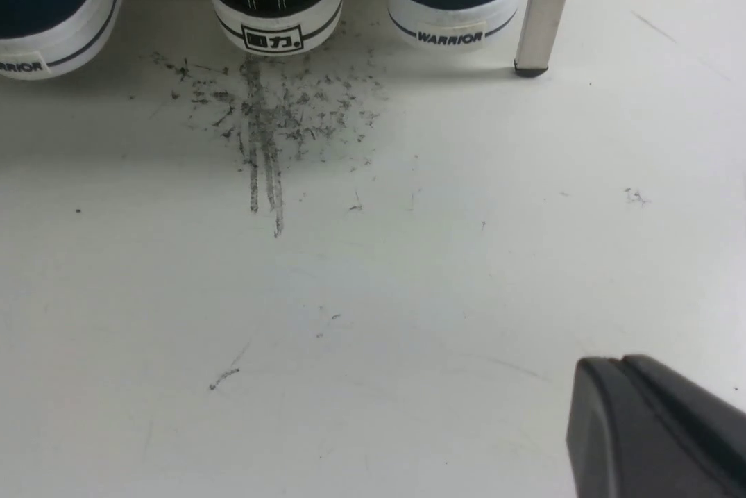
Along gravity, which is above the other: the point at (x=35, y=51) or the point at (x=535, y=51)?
The one that's higher is the point at (x=35, y=51).
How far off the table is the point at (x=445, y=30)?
Relative to the table, the height of the point at (x=445, y=30) is 9.4 centimetres.
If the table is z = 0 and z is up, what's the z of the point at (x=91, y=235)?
Measured up from the table, the point at (x=91, y=235) is at 0.0 centimetres.
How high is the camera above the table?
The lens's height over the table is 30.6 centimetres.
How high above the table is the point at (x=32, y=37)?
Relative to the table, the height of the point at (x=32, y=37) is 10.2 centimetres.
